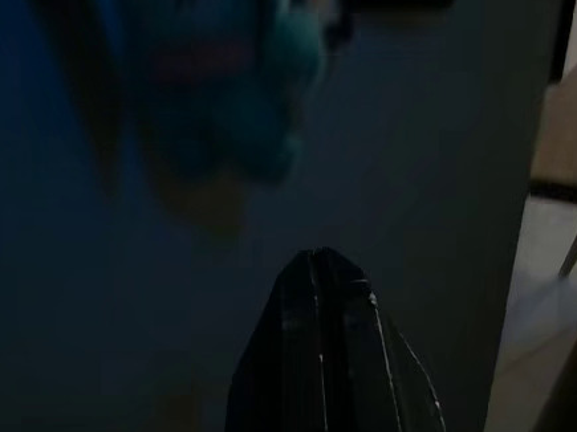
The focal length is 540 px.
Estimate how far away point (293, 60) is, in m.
0.170
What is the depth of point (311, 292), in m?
0.091
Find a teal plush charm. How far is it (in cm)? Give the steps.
Position in the image: (220, 52)
Edges: (128, 66), (318, 24)
Size in the image = sqrt((318 - 128)**2 + (66 - 24)**2) = 195 px
True size ~ 6.7 cm
Distance from the camera = focal length * true size / size in the image = 540 * 6.7 / 195 = 18.6 cm
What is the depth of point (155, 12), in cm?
17.4
